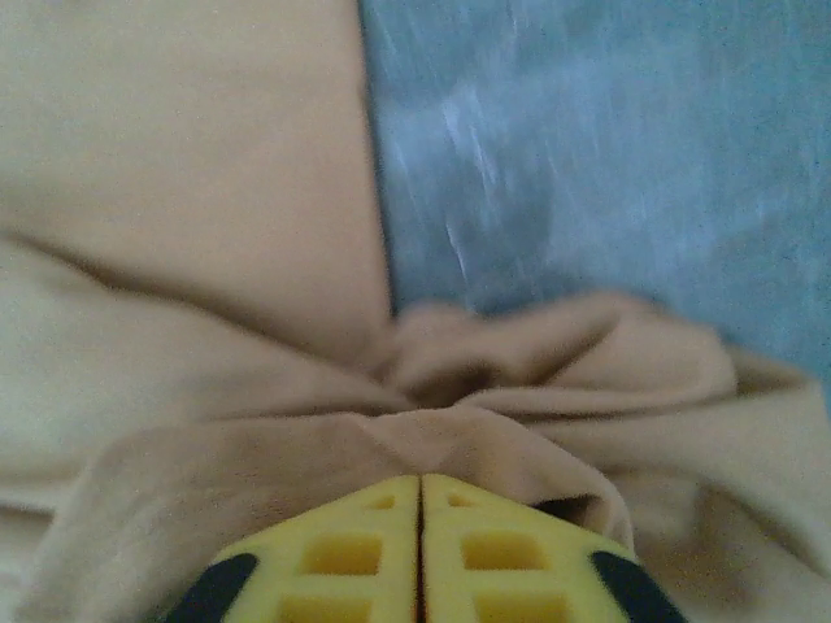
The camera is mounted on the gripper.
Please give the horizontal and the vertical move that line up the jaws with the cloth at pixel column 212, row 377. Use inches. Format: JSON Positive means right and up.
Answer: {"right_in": -1.9, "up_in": 0.3}
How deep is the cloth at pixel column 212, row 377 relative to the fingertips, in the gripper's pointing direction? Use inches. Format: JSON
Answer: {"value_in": 1.1}
